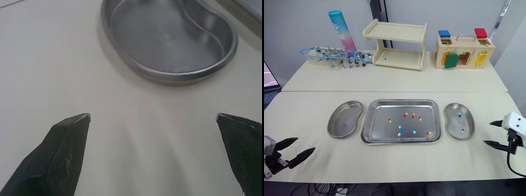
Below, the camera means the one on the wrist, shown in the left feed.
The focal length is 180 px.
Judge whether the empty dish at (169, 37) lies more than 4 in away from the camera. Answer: yes
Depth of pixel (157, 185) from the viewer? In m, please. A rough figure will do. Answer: About 0.13 m from the camera.
